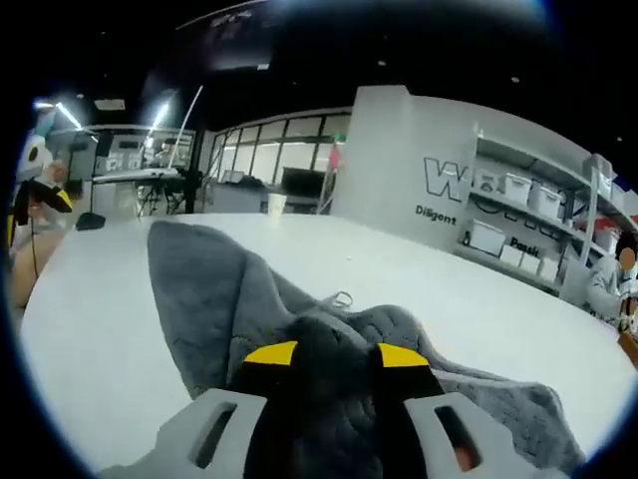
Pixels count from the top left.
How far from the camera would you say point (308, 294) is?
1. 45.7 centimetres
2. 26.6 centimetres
2
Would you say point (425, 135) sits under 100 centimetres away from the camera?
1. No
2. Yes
1
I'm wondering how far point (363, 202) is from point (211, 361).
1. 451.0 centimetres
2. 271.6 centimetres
2
